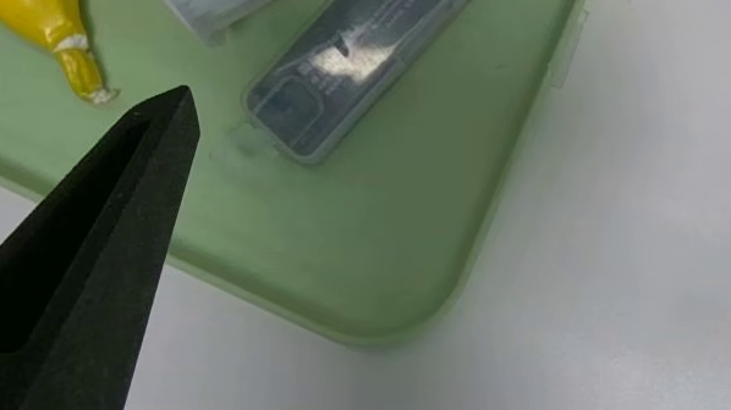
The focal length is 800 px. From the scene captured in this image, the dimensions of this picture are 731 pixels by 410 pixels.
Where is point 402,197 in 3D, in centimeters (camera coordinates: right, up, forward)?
(1.4, 0.3, 28.0)

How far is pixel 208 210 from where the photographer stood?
0.291 meters

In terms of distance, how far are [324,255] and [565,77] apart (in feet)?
0.349

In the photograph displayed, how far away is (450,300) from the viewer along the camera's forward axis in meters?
0.270

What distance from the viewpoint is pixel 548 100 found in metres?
0.278

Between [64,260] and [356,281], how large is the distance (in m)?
0.195

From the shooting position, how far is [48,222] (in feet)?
0.290

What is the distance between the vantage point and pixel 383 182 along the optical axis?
0.925ft

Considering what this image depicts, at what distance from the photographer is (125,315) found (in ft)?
0.308

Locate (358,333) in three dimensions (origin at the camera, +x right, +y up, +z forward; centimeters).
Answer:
(-0.2, -4.4, 27.9)

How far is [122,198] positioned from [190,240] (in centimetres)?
20.1

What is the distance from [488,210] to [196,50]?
12.3 cm

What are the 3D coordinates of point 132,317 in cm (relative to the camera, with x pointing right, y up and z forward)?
(-2.7, -1.3, 9.6)

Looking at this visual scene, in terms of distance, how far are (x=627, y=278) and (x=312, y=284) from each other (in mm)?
109

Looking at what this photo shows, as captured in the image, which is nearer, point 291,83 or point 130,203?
point 130,203

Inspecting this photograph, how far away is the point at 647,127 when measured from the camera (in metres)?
0.271

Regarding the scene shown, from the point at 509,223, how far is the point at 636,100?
0.063m

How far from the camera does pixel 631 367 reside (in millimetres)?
265

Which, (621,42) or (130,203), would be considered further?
(621,42)

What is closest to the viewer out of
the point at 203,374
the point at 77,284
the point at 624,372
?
the point at 77,284

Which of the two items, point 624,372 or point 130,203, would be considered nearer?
point 130,203

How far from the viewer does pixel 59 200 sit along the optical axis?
0.092m

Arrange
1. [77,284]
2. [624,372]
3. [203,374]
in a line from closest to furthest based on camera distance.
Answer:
[77,284] < [624,372] < [203,374]
